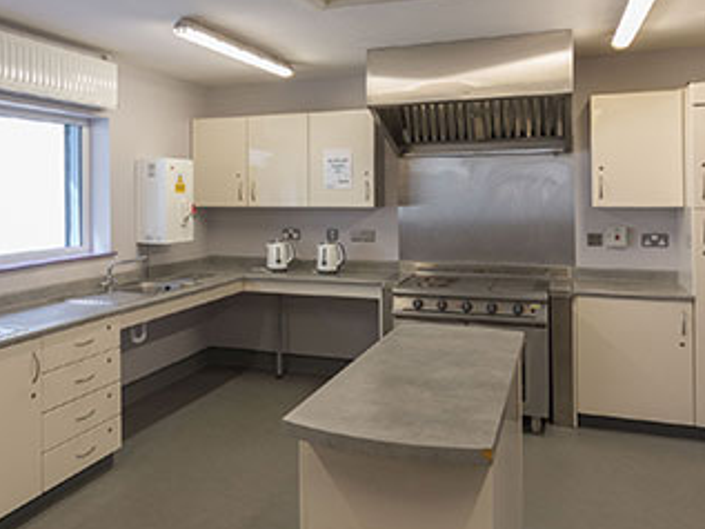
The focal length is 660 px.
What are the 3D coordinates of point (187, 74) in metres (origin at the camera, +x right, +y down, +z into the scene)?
(-1.33, -1.53, 5.11)

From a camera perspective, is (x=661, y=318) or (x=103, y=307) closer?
(x=103, y=307)

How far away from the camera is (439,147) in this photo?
5.04 metres

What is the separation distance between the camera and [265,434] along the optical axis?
4217 millimetres

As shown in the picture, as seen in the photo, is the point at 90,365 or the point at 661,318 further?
the point at 661,318

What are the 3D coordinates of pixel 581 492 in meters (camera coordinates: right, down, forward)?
(1.13, 1.15, 3.60)

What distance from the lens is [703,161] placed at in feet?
14.0

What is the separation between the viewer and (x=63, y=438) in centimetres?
311

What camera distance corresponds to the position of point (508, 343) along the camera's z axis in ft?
9.35

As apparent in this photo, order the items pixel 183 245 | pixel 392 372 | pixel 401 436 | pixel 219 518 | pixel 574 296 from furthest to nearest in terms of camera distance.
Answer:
1. pixel 183 245
2. pixel 574 296
3. pixel 219 518
4. pixel 392 372
5. pixel 401 436

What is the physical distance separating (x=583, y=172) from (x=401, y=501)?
374 cm

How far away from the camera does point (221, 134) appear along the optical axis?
17.8 ft

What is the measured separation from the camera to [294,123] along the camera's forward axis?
5.24 meters

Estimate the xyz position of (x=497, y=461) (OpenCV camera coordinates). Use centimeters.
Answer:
(38, 54, 191)

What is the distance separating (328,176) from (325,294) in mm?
938

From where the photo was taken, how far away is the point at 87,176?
4415 millimetres

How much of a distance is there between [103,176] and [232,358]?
7.10ft

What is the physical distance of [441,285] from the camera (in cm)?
482

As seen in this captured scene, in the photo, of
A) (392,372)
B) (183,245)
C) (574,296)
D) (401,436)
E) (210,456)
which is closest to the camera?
(401,436)

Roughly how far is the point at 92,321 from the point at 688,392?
140 inches

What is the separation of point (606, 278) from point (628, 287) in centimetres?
33

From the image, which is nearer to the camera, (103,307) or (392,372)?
(392,372)

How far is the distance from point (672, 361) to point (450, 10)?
2526 millimetres
